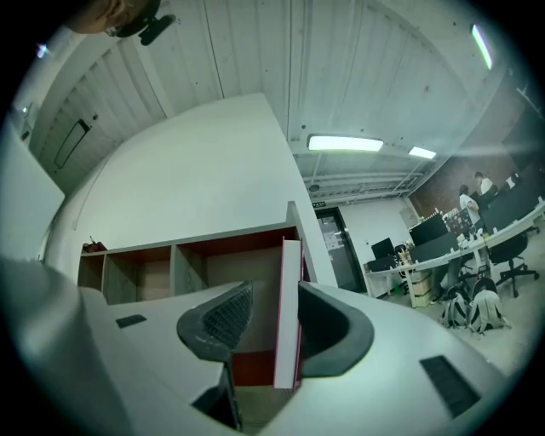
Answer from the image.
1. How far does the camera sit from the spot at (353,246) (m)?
Approx. 3.172 m
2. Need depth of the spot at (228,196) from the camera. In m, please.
Approx. 0.444 m
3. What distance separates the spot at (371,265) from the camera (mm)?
Approx. 2551 mm
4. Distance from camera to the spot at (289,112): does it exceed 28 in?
Yes
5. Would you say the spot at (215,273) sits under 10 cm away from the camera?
No
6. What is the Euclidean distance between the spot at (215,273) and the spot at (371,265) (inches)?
Approx. 137.0 in
